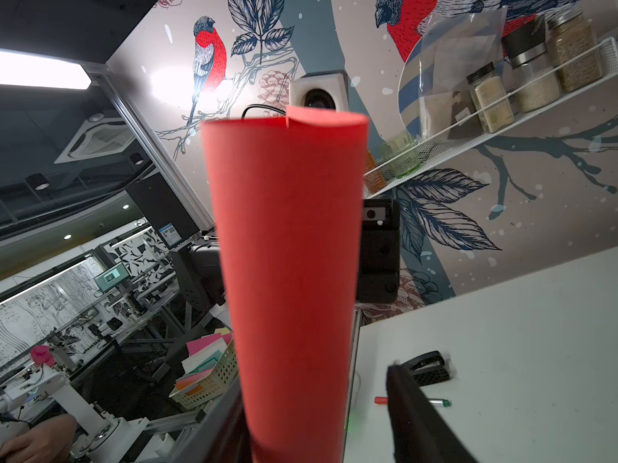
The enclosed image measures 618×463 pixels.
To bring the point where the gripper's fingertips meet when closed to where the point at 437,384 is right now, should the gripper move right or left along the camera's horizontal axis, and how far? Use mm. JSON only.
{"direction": "right", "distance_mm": 241}

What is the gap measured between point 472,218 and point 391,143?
30.2 cm

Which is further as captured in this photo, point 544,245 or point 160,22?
point 160,22

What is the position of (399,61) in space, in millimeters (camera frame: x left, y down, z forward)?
(-199, -347, 558)

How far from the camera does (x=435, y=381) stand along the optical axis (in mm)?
490

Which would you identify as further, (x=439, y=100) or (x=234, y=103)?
(x=234, y=103)

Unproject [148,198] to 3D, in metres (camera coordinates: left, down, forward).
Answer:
(0.530, -0.102, 0.888)

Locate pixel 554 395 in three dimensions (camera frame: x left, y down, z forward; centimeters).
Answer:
(-36.8, 22.9, 37.3)

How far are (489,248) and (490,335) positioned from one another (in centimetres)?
22.8

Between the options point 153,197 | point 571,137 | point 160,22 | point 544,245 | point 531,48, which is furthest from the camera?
point 153,197

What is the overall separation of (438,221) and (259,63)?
0.581 m

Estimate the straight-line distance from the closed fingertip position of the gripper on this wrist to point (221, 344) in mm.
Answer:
929

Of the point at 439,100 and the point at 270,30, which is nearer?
the point at 439,100

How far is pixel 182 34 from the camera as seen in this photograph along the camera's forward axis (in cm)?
65.4

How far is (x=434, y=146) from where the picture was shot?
19.82 inches

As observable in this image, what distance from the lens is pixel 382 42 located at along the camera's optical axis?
0.555 meters

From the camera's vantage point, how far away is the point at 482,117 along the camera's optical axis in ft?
1.531

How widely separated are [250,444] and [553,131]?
740 mm

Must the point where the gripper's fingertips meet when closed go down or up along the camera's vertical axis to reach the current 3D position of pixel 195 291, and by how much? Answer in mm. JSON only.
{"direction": "down", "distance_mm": 40}

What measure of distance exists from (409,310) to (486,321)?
250 mm

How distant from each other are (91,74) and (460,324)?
3.471 ft

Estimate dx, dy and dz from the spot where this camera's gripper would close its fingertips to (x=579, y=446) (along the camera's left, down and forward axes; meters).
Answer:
(-0.340, 0.207, 0.221)

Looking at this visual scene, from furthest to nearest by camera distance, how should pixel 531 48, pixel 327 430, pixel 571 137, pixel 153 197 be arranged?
pixel 153 197 > pixel 571 137 > pixel 531 48 > pixel 327 430

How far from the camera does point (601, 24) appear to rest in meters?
0.435

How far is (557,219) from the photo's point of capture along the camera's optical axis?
1.893ft

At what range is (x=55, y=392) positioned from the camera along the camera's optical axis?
829mm

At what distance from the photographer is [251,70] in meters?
0.650
